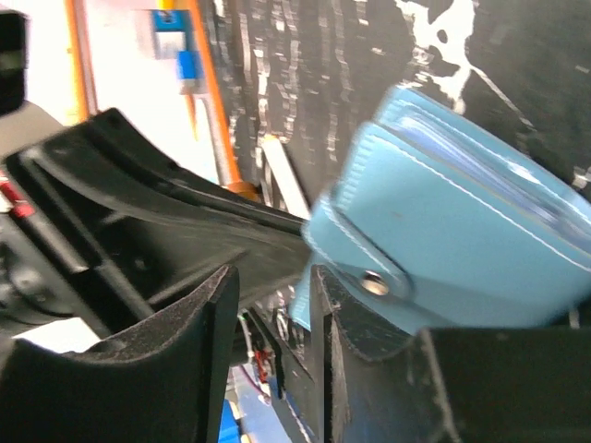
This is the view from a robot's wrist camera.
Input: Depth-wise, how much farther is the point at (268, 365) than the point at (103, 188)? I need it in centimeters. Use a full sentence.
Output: Relative to the camera, the point at (268, 365) is deeper than the point at (103, 188) by 31.6 cm.
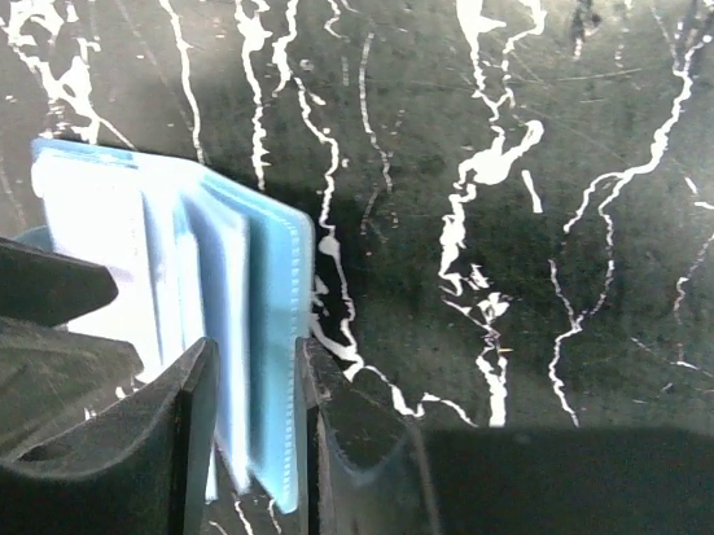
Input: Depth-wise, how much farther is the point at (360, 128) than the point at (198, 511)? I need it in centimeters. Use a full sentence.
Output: Relative to the camera, the point at (360, 128) is deeper than the point at (198, 511) by 5.6 cm.
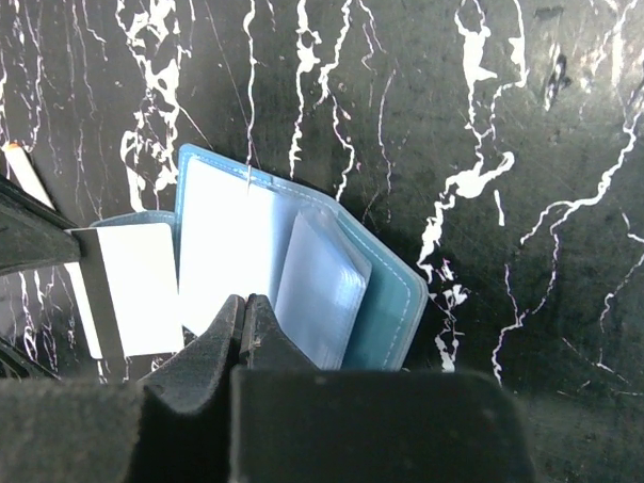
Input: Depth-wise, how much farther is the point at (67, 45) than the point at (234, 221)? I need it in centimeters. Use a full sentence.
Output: Relative to the camera, the point at (67, 45) is deeper than the point at (234, 221) by 7.4 cm.
